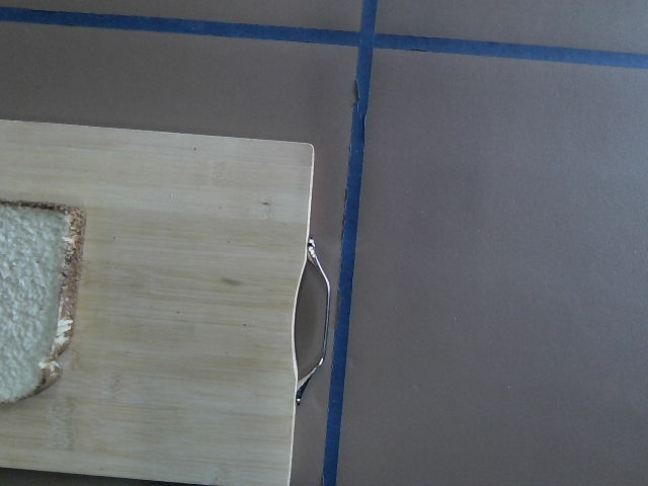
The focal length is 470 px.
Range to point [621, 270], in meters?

Depth: 0.336 m.

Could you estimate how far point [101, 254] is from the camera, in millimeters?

It's roughly 327 mm from the lens.

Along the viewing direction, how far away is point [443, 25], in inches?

Its depth is about 13.2 in.

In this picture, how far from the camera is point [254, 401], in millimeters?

About 328 mm.

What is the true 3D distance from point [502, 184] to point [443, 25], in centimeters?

Looks like 12.2 cm.

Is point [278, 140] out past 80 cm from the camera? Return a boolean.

False

